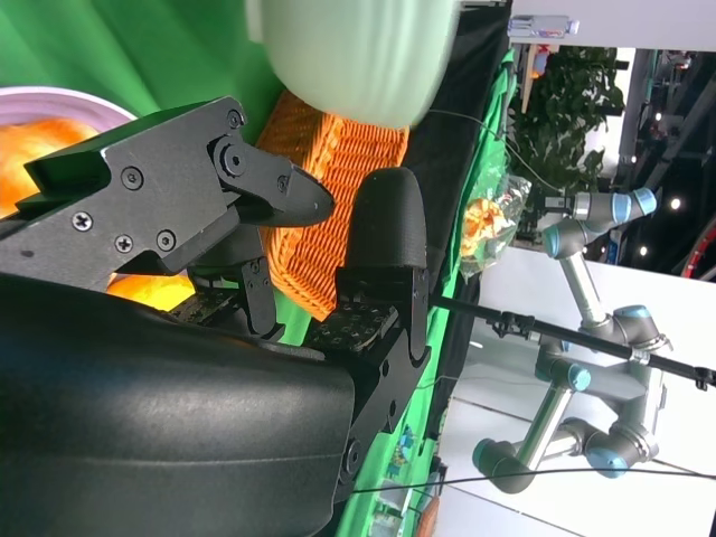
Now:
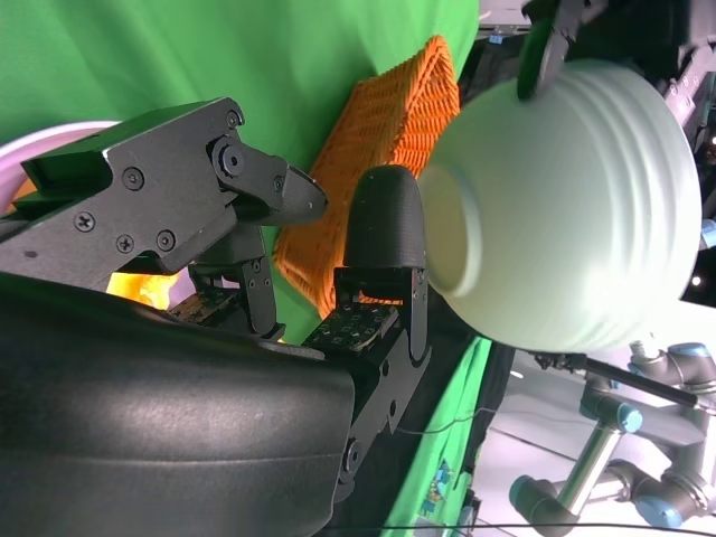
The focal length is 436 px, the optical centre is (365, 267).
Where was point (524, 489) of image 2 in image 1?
[485, 451]
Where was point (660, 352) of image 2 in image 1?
[607, 316]
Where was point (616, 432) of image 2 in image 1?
[568, 391]
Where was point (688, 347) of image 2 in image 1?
[631, 309]
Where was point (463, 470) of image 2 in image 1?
[427, 436]
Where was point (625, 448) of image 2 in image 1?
[577, 406]
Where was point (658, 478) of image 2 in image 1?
[606, 431]
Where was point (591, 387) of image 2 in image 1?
[544, 352]
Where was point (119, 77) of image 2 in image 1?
[53, 47]
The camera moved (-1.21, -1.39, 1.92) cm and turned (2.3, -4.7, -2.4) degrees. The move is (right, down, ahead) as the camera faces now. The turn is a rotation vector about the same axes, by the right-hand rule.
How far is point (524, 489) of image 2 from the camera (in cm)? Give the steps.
Same point in image 1: (485, 451)
Lens distortion: small
Without the rotation = (485, 451) rotated by (-2.3, 4.7, 2.4) degrees = (518, 483)
Parallax in x = 518 − 524 = -6 px, too small to triangulate
Depth by eye ≈ 132.3 cm
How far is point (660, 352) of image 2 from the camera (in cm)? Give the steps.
Same point in image 1: (607, 316)
Lens distortion: small
Without the rotation = (607, 316) rotated by (-2.3, 4.7, 2.4) degrees = (655, 348)
Parallax in x = 655 − 660 = -5 px, too small to triangulate
Depth by eye ≈ 148.5 cm
